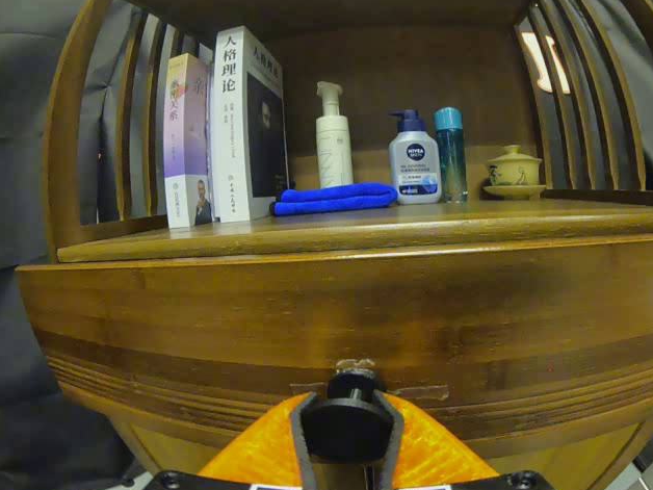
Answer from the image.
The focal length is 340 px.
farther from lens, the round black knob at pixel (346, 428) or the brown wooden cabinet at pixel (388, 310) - The brown wooden cabinet
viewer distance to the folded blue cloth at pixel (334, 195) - 37.1 cm
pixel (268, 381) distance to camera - 17.2 cm
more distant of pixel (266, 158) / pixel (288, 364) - Pixel (266, 158)
